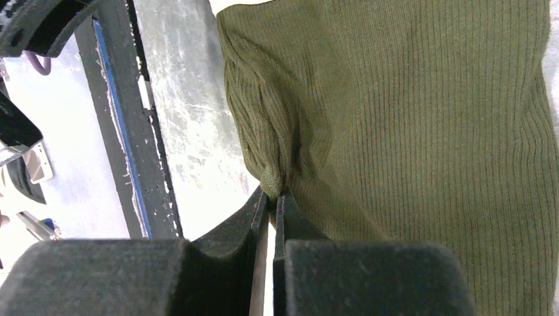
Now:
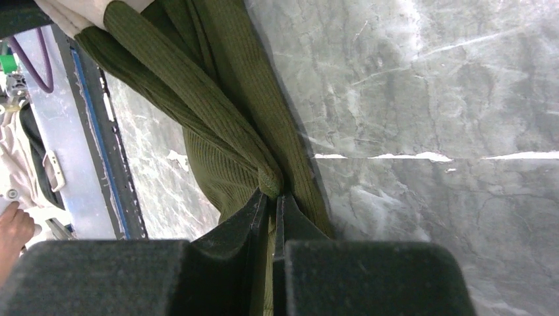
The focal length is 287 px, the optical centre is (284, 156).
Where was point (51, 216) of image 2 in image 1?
[22, 209]
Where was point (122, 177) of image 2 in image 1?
[153, 175]
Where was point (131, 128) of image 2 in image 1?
[181, 120]
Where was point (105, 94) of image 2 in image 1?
[141, 77]
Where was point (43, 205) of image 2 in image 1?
[13, 197]
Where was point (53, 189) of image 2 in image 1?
[33, 181]
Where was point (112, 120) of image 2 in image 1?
[148, 108]
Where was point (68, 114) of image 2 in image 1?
[74, 97]
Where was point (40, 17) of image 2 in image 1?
moved
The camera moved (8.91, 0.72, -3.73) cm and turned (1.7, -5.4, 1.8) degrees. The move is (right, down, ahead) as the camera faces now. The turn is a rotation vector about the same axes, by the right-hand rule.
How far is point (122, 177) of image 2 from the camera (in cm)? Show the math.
Same point in image 1: (153, 175)
Lens distortion: small
Without the rotation = (153, 175) rotated by (-1.7, 5.4, -1.8) degrees = (185, 186)
Shift in x = 185 - 122 = 63 px
Pixels from centre = 185 - 284 = -99 px
Depth = (focal length · move right - pixels from centre · move ahead) / shift = (287 · 8.91 - (-99) · (-3.73)) / 63 = (2557.17 - 369.27) / 63 = 2187.9 / 63 = 34.7 cm
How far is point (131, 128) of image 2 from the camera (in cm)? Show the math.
Same point in image 1: (181, 120)
Lens distortion: small
Without the rotation = (181, 120) rotated by (-1.7, 5.4, -1.8) degrees = (210, 132)
Shift in x = 210 - 131 = 79 px
Pixels from centre = 210 - 284 = -74 px
Depth = (focal length · move right - pixels from centre · move ahead) / shift = (287 · 8.91 - (-74) · (-3.73)) / 79 = (2557.17 - 276.02) / 79 = 2281.15 / 79 = 28.9 cm
